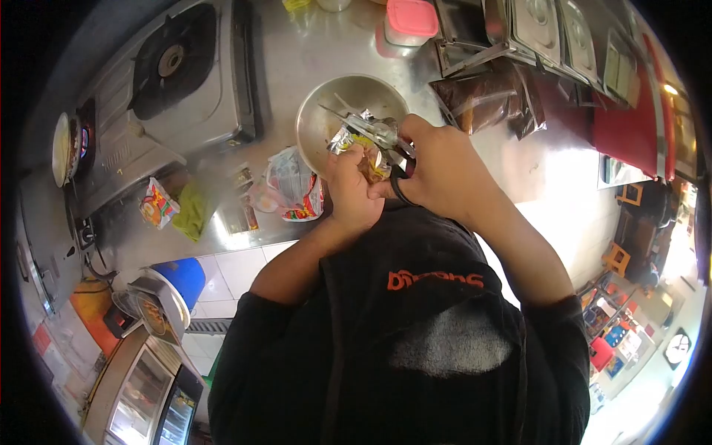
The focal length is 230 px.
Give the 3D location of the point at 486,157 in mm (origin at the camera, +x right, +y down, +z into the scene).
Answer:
(351, -208, 568)

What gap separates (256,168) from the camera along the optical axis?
1.390 feet

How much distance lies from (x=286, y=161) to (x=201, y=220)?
0.238m

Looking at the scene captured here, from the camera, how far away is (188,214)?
39.6 centimetres

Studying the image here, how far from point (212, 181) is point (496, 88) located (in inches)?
25.83

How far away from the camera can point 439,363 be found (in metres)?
0.170

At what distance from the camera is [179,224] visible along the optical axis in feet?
1.345

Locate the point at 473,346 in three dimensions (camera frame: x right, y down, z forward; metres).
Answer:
(0.101, 0.110, 0.175)

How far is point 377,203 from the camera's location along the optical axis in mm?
286

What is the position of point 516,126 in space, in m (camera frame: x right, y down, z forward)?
(0.370, -0.250, 0.426)

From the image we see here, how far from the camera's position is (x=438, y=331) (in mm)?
195

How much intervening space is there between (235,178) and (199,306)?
1.655m

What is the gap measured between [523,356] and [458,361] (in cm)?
6.7

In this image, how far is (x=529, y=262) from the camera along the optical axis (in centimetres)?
20.6

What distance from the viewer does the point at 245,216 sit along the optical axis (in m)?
0.450

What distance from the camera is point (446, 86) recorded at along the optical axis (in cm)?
39.5
